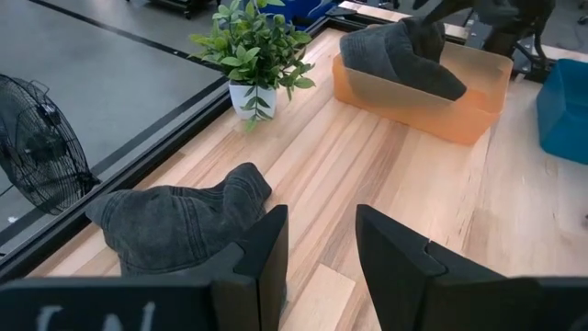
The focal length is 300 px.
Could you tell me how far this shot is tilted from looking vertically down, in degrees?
42 degrees

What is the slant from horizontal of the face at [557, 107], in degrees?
85 degrees

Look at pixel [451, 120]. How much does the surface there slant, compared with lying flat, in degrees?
79 degrees

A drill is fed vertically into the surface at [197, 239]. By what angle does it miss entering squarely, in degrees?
36 degrees

